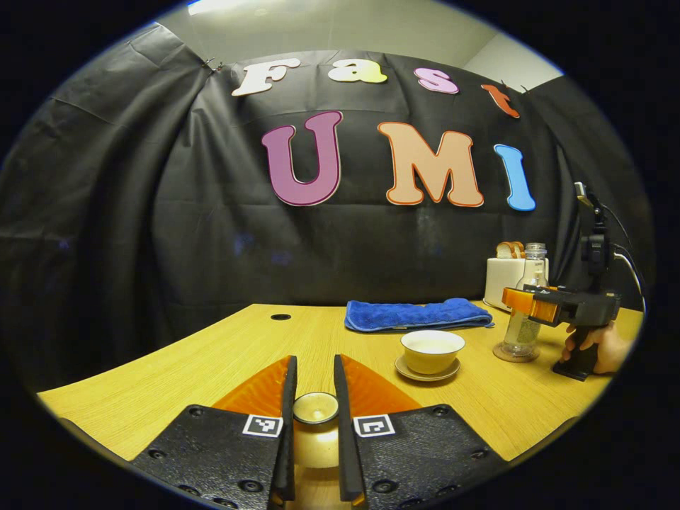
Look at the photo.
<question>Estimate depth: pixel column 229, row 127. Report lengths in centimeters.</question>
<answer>62.5 cm.</answer>
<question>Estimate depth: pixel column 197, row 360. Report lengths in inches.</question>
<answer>10.0 in.</answer>
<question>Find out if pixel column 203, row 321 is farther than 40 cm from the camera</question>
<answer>Yes.</answer>
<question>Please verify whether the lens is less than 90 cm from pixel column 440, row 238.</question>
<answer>Yes.</answer>
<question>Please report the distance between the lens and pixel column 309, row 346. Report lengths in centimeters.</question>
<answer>36.2 cm.</answer>
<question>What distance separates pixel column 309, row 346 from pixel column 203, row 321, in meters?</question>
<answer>0.440 m.</answer>
